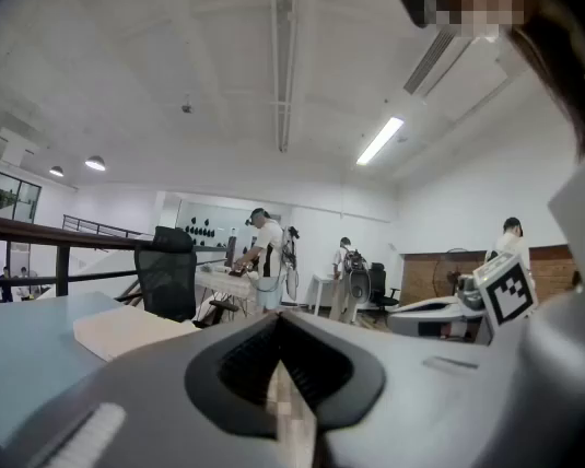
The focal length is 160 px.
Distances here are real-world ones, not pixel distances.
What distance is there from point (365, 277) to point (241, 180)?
295.5 centimetres

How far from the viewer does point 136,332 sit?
29.3cm

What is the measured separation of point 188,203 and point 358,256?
5.048 meters

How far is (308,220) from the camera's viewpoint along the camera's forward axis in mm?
3490

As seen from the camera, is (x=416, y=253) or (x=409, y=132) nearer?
(x=409, y=132)

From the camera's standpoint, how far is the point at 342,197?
140.53 inches

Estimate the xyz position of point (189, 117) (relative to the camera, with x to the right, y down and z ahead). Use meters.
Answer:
(-2.057, -2.435, 2.588)

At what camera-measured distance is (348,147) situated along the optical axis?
3166 mm

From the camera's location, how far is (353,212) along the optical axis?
3.554 m

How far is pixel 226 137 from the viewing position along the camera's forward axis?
320.4cm

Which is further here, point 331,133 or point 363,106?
point 331,133

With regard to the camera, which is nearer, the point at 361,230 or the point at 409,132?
the point at 409,132

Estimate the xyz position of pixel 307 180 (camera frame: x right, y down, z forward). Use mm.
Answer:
(344, -1154, 3511)

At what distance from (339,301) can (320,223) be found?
1.697m

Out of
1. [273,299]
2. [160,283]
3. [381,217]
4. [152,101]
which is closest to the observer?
[160,283]

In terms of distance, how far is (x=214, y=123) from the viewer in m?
2.827

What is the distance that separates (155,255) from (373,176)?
4.342 metres

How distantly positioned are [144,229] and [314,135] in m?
4.423

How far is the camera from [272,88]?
2.026 meters

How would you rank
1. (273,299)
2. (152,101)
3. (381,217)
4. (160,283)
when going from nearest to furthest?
1. (160,283)
2. (273,299)
3. (152,101)
4. (381,217)

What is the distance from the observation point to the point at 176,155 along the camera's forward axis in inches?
123.14

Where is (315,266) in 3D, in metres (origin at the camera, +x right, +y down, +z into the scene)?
(0.478, 0.663, 3.371)

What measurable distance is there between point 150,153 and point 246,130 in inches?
100.90
